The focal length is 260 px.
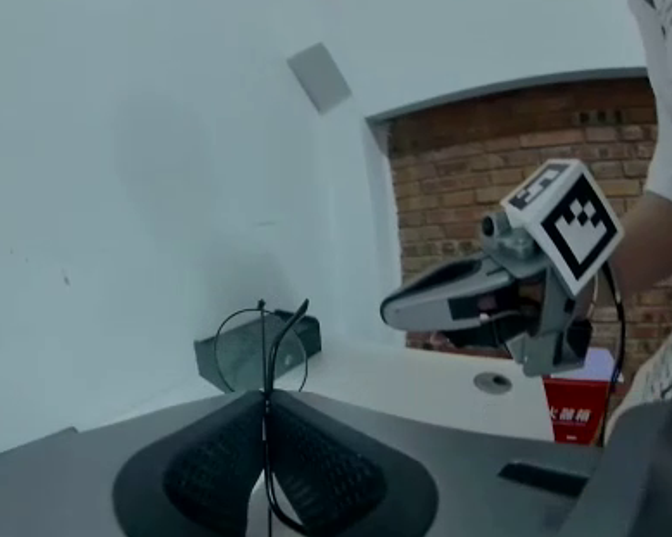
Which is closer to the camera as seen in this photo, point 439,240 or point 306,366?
point 306,366

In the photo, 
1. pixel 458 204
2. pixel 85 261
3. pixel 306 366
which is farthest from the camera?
pixel 458 204

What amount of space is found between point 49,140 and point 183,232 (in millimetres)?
310

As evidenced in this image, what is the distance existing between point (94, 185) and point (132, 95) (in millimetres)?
210

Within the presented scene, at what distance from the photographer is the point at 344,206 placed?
38.99 inches

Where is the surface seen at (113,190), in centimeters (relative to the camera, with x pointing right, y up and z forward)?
(-38.5, 14.2, 34.3)

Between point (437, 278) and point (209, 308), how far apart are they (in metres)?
0.473

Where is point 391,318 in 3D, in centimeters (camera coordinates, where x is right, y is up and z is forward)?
(4.9, -4.4, 23.4)

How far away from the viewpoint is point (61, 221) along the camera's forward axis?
26.7 centimetres

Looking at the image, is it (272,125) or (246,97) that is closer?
(246,97)

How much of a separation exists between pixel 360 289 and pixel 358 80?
799 mm

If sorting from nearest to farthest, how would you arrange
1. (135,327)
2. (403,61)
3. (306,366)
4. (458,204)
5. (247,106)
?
(135,327) < (306,366) < (247,106) < (403,61) < (458,204)

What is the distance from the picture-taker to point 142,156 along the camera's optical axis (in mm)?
387

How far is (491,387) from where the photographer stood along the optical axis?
448 millimetres

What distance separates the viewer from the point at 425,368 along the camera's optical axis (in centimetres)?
53.7

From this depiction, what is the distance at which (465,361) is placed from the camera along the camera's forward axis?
0.546 m

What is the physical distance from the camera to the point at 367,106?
90.0 cm

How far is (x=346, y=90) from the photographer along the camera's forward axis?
85.5 cm

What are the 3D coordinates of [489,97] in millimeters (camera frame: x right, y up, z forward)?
(613, 627, 866)

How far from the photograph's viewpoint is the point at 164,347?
17.10 inches

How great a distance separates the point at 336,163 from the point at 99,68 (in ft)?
2.641

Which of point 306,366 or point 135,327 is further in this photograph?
point 306,366

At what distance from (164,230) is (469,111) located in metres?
1.115
